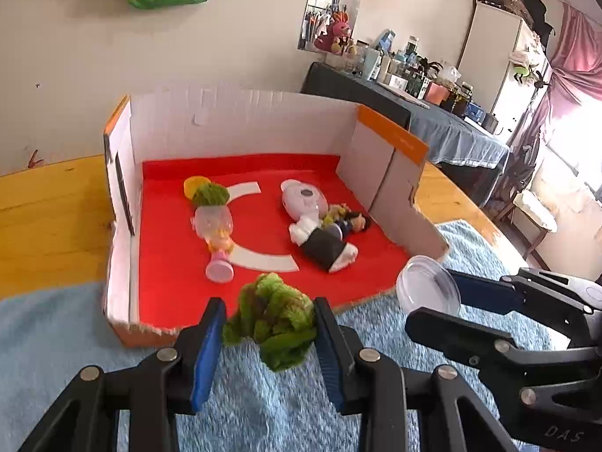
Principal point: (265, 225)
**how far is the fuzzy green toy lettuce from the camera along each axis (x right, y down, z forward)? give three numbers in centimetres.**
[0.3, 3.5, 10.3]

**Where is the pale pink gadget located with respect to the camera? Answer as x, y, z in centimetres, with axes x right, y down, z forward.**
[3.8, -3.9, 27.5]

